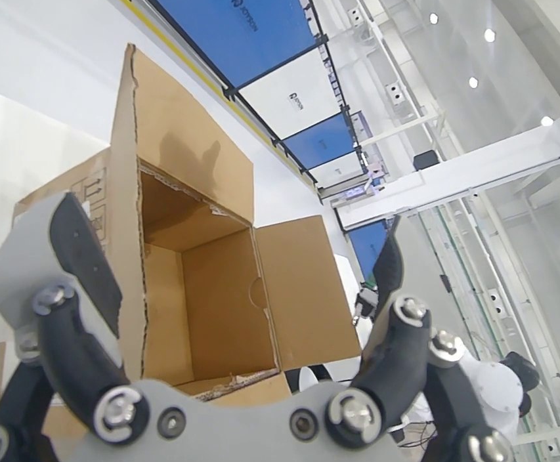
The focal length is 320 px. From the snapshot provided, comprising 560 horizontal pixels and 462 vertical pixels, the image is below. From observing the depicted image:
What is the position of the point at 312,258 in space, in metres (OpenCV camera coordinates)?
(0.052, 0.043, 0.529)

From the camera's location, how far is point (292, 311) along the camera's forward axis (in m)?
0.504

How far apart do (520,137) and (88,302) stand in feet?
21.681

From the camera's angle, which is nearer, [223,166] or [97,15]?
[223,166]

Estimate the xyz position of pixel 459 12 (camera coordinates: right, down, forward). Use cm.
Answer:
(339.9, -411.0, 582.1)

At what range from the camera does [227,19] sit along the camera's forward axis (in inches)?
91.56

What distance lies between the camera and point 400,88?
21.677 ft

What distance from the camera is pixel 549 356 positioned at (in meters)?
6.590

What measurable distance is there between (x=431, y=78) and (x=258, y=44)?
5439 mm

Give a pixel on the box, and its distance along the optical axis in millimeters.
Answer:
(203, 276), 552 millimeters

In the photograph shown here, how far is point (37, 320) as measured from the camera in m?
0.069

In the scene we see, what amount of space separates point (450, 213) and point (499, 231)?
3.106ft

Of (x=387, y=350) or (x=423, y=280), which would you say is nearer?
(x=387, y=350)

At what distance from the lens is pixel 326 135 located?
4.474m

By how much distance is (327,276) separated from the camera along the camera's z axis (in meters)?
0.518

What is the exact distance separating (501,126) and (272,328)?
727.5 cm

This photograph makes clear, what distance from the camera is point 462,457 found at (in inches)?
2.75
